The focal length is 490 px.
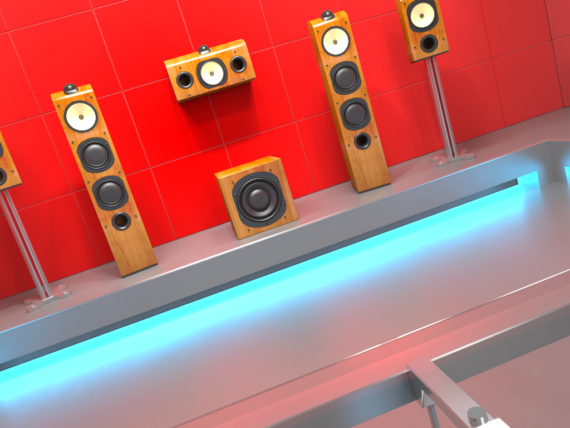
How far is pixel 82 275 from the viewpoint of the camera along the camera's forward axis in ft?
10.1

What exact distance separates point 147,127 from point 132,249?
87 centimetres

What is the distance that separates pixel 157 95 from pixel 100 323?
57.1 inches

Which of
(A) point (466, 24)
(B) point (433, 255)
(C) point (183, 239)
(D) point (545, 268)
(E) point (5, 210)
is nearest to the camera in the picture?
(D) point (545, 268)

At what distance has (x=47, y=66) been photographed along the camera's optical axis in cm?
296

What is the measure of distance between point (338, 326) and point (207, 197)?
5.30 ft

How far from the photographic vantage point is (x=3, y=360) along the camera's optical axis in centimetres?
241

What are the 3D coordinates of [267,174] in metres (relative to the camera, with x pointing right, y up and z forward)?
(-0.10, 0.22, 2.71)

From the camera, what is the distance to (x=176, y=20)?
3068mm

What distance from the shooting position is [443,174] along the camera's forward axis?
2.78 meters

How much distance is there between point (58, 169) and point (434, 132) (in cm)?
253

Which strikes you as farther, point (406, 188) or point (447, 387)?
point (406, 188)

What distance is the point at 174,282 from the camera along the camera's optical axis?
252 centimetres

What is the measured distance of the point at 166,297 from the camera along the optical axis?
2.52m

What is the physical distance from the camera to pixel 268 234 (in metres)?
2.65

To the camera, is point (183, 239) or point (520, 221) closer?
point (520, 221)

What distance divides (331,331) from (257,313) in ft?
1.65

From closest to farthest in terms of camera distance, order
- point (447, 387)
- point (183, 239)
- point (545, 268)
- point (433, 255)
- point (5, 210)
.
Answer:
point (447, 387) → point (545, 268) → point (433, 255) → point (5, 210) → point (183, 239)

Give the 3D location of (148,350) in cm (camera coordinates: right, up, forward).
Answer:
(-63, -63, 227)

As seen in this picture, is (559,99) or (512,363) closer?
(512,363)

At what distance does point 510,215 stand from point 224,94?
1854mm

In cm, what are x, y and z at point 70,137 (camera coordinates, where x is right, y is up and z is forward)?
(-110, 39, 253)

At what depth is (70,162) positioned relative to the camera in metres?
3.07
